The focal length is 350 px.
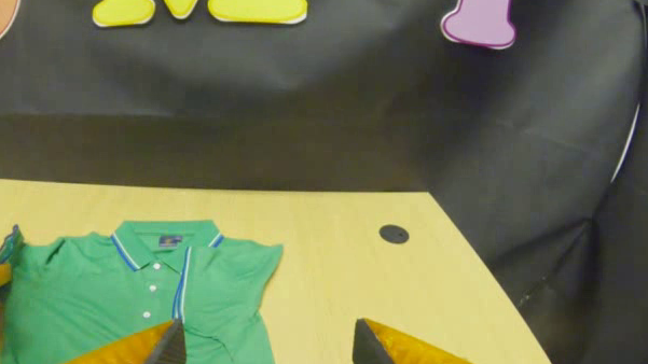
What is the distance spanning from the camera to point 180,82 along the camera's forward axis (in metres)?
0.478

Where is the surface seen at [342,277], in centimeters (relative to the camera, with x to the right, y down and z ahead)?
(2.9, 15.4, 47.7)

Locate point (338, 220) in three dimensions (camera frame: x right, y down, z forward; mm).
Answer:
(26, 76, 606)

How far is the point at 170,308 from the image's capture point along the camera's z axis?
363 millimetres

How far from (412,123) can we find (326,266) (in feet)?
1.039

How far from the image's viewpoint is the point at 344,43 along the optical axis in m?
0.482

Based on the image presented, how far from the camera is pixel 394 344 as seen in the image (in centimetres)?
12.2

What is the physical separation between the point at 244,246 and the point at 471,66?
50.5cm

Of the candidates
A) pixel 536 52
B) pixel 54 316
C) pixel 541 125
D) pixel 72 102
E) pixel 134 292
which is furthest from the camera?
pixel 541 125

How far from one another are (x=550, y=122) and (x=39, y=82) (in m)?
0.961

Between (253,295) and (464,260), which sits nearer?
(253,295)

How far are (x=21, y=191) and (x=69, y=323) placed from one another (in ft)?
1.350

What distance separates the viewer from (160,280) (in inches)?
16.04

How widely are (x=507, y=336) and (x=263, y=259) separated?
381 mm

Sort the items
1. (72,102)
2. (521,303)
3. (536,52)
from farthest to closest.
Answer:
(521,303) → (536,52) → (72,102)

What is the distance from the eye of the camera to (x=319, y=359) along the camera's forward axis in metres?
0.347

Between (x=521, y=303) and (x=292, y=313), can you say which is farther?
(x=521, y=303)

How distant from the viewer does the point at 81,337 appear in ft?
0.908

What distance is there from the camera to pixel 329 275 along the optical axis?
0.477m

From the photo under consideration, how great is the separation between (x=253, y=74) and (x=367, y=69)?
175 millimetres

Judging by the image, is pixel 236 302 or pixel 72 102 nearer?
pixel 236 302

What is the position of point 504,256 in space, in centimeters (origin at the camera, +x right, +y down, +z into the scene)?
(41.9, 19.2, 70.0)

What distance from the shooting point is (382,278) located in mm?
484
